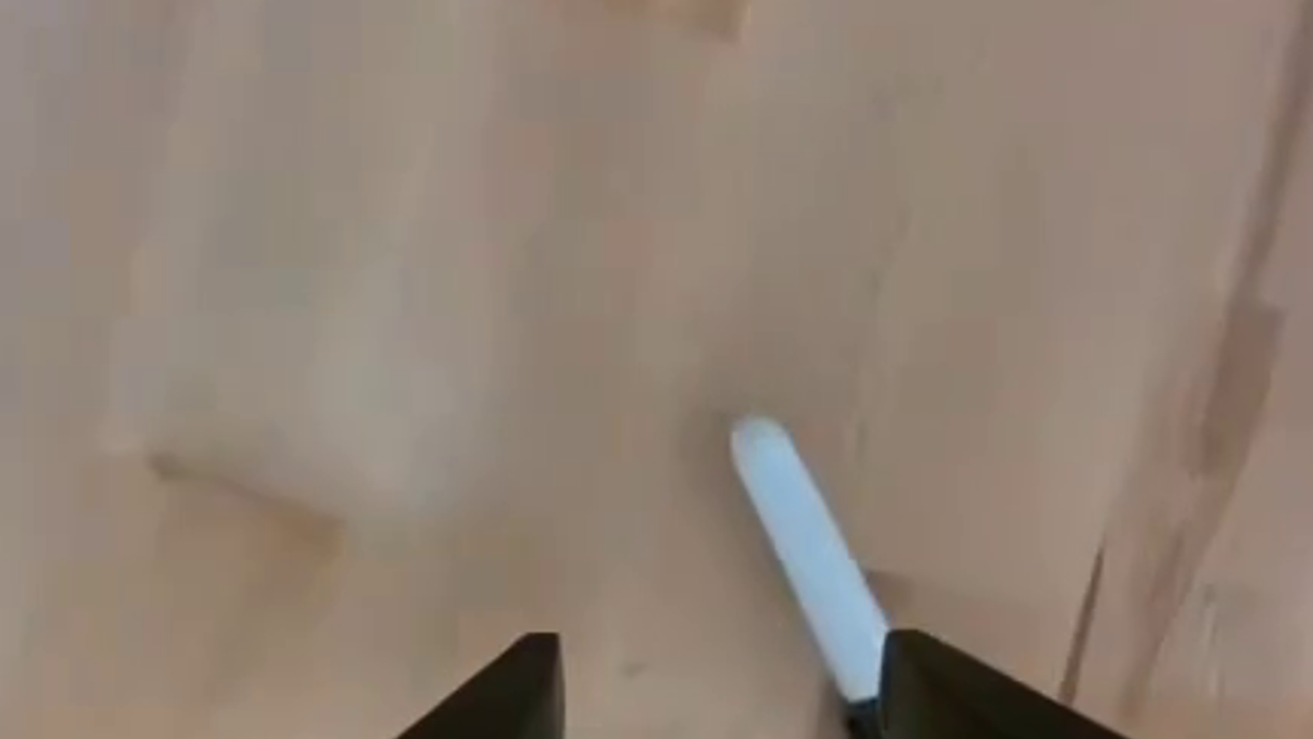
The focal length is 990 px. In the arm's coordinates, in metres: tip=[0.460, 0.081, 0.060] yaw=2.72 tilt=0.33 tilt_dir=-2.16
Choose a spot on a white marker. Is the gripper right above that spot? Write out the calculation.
White marker: at (806, 536)
Spot straight below the gripper: (689, 609)
Offset right in the picture: about 0.021 m
Offset up in the picture: about 0.013 m
Picture right, in the arm's axes = (cos(yaw), sin(yaw)) = (cos(2.72), sin(2.72)) = (-0.912, 0.409)
Picture up, in the arm's axes = (-sin(yaw), cos(yaw)) = (-0.409, -0.912)
Move = offset right * picture right + offset up * picture up = 0.021 * (-0.912, 0.409) + 0.013 * (-0.409, -0.912) = (-0.024, -0.003) m
New position = tip + move = (0.460, 0.081) + (-0.024, -0.003) = (0.436, 0.078) m
Distance to move = sqrt((-0.024)^2 + (-0.003)^2) = 0.024 m
Lined up (within 0.02 m)? 0.024 >= 0.02, so no
